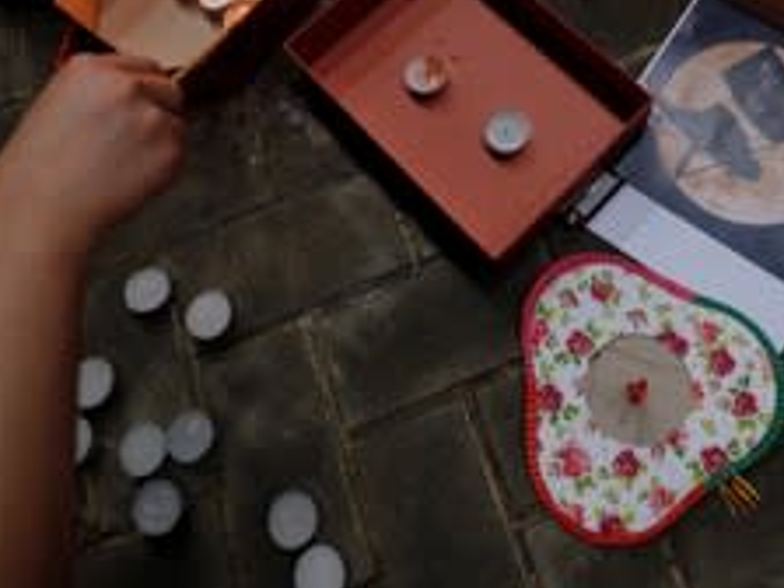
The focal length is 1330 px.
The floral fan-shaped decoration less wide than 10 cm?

no

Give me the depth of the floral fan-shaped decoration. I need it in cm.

85.0 cm

